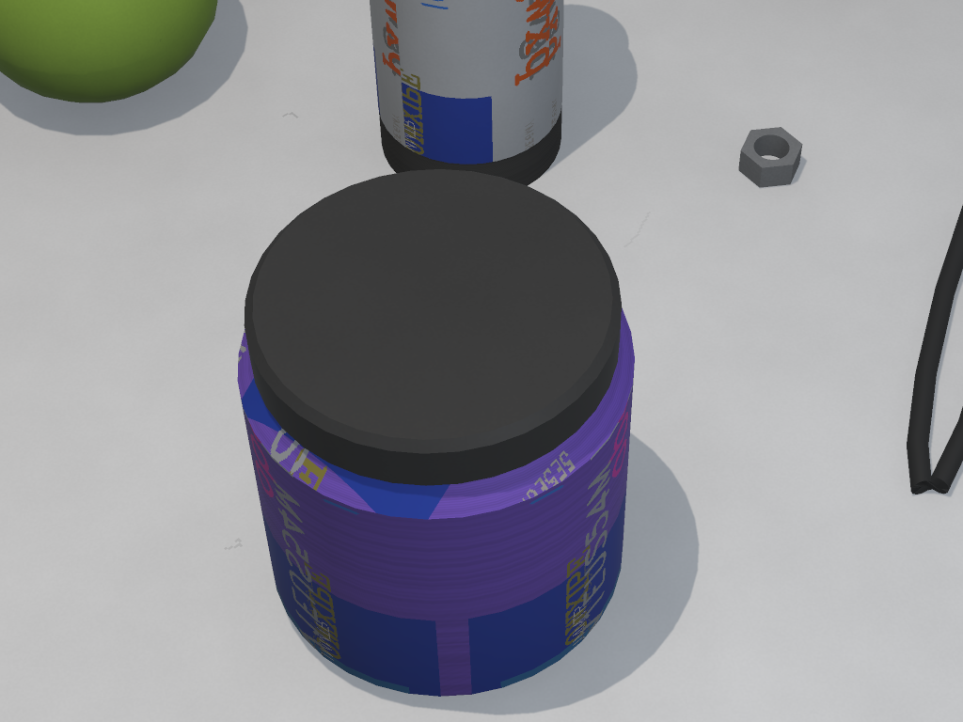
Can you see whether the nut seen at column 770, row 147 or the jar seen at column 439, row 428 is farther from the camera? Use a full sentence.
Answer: Measured from the camera, the farther of the nut seen at column 770, row 147 and the jar seen at column 439, row 428 is the nut.
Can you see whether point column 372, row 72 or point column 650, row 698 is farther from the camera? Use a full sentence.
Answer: Measured from the camera, the farther of point column 372, row 72 and point column 650, row 698 is point column 372, row 72.
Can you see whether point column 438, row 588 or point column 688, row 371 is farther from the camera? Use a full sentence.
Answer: Measured from the camera, the farther of point column 438, row 588 and point column 688, row 371 is point column 688, row 371.
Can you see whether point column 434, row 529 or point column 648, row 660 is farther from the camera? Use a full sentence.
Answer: Measured from the camera, the farther of point column 434, row 529 and point column 648, row 660 is point column 648, row 660.
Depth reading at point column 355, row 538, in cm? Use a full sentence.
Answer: The picture puts point column 355, row 538 at a depth of 41.4 centimeters.
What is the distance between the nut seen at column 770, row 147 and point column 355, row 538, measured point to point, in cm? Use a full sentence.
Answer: Taking depth into account, the nut seen at column 770, row 147 and point column 355, row 538 are 22.3 centimeters apart.
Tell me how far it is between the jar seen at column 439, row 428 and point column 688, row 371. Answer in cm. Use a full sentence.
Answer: The direct distance between the jar seen at column 439, row 428 and point column 688, row 371 works out to 15.1 centimeters.
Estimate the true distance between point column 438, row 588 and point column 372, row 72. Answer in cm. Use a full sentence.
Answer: The straight-line distance between point column 438, row 588 and point column 372, row 72 is 23.3 centimeters.
